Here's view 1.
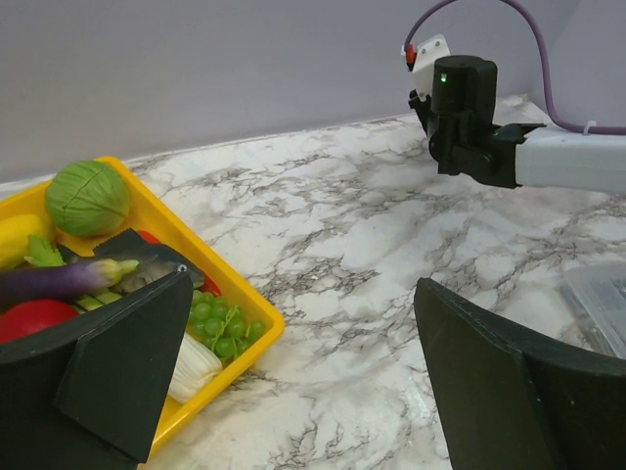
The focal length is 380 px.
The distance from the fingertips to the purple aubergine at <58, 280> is 36.7 cm.
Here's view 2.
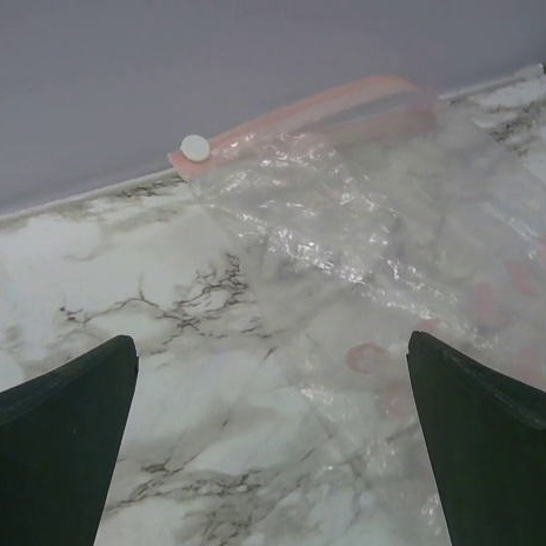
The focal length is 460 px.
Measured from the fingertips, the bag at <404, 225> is 23.1 cm away.
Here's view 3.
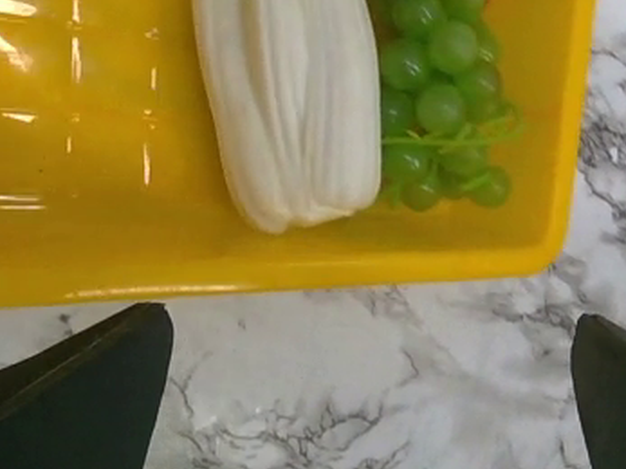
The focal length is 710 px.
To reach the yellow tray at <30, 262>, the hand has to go left.
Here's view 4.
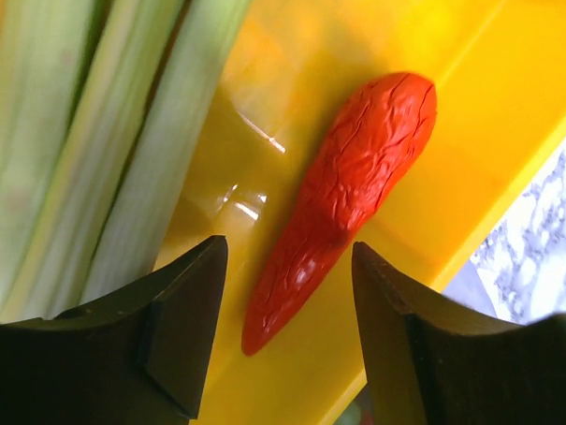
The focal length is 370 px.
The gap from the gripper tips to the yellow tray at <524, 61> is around 12.9 cm.
